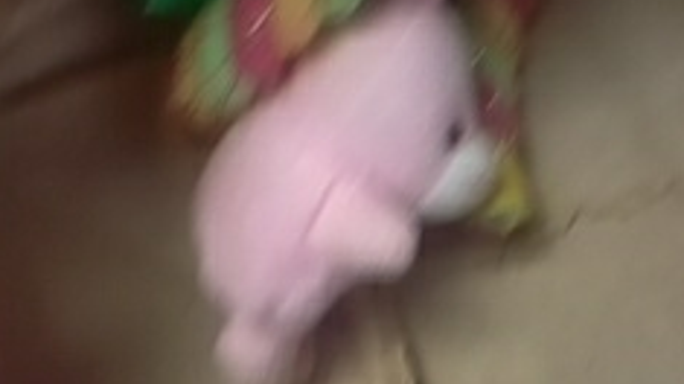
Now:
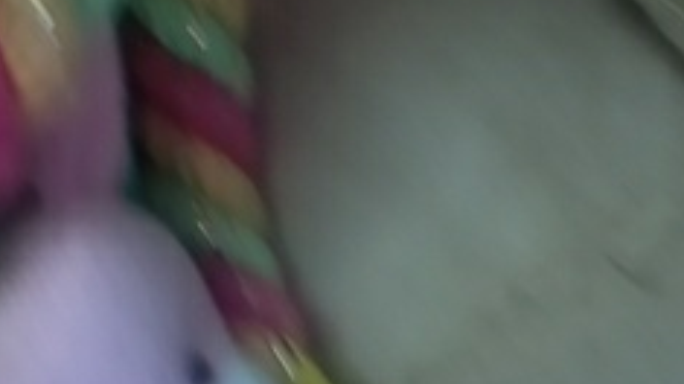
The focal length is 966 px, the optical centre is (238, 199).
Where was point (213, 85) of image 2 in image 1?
out of view
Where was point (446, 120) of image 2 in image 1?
[677, 43]
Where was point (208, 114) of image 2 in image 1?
out of view
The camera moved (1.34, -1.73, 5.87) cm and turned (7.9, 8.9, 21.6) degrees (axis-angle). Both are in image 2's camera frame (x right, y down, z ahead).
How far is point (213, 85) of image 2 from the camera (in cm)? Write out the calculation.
In image 1: out of view, so can't triangulate
Depth ≈ 13.3 cm
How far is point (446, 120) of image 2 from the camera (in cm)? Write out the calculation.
In image 1: (677, 43)
Lens distortion: too large to triangulate
Depth ≈ 14.6 cm
